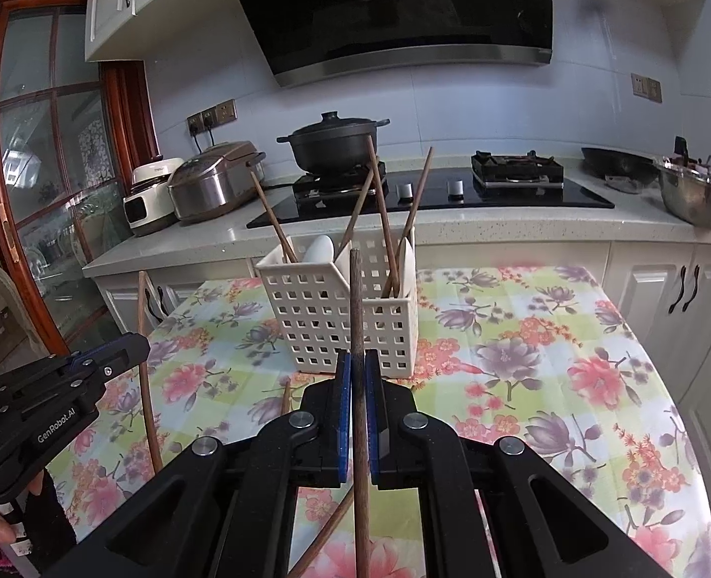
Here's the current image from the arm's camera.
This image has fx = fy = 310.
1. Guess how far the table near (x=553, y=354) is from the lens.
0.309 metres from the camera.
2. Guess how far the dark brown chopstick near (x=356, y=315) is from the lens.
0.151 metres from the camera.
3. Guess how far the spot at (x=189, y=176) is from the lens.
0.766 metres from the camera.
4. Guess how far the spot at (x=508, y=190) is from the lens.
0.599 metres from the camera.
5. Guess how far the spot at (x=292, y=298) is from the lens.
0.305 metres from the camera.
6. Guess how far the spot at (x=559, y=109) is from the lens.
0.757 metres from the camera.
